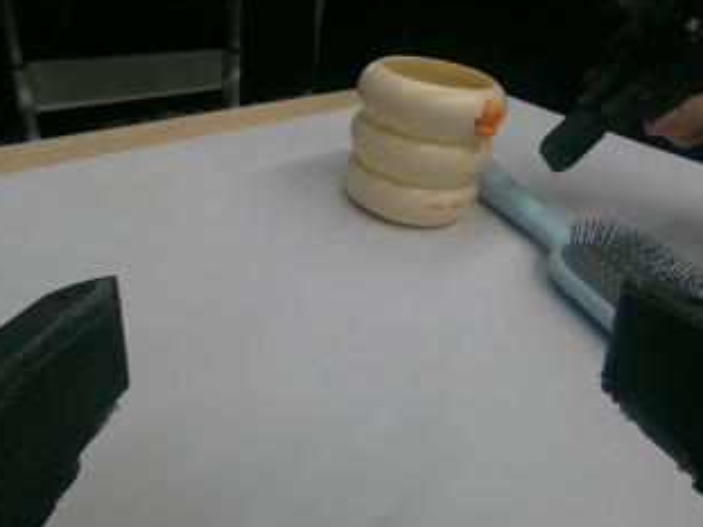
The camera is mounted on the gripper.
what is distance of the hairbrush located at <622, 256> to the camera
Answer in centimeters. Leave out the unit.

32.3

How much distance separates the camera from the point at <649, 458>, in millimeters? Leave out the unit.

228

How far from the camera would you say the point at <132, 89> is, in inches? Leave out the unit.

62.7

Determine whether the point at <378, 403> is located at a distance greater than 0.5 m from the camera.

No.

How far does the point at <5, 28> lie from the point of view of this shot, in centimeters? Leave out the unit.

123.5

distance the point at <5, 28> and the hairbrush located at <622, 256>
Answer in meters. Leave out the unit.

1.551

